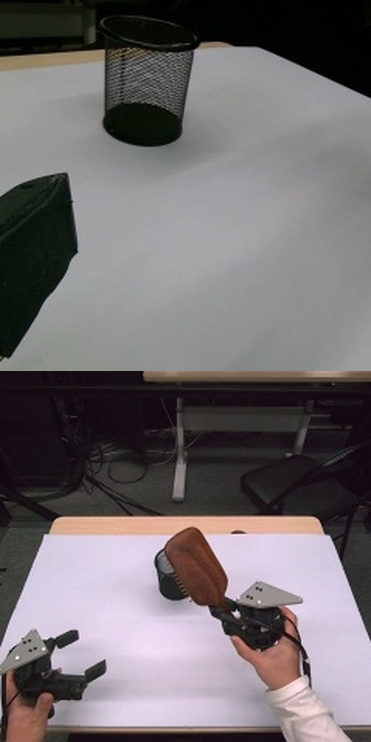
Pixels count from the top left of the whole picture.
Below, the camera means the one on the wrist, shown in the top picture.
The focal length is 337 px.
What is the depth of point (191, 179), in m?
0.306
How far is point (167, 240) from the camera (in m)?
0.244
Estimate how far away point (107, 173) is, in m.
0.288
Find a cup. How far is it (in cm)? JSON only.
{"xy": [147, 82], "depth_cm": 29.3}
